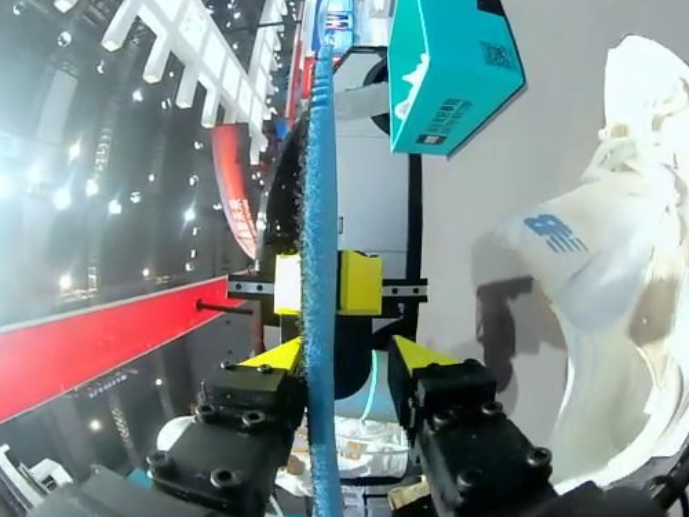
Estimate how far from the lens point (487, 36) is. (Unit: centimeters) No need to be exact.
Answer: 27 cm.
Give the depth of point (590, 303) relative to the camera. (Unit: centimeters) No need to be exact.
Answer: 8 cm.
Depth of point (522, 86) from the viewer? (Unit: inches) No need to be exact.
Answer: 11 in.
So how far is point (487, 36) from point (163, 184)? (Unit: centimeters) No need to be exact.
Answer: 587 cm.
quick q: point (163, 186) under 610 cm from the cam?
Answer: Yes.
